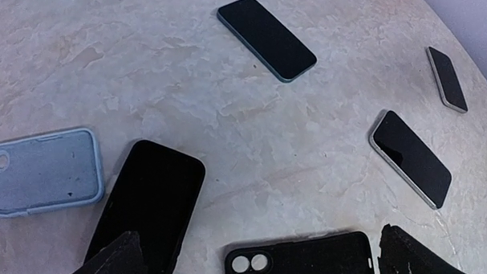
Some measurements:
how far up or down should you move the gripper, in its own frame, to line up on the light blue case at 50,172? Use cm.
6.7 centimeters down

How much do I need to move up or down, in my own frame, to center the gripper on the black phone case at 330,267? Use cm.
16.2 centimeters down

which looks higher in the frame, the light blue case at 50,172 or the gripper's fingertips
the light blue case at 50,172

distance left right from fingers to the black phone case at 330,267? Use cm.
7.2 centimeters to the right

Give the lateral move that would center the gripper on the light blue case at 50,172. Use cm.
20.4 centimeters to the left

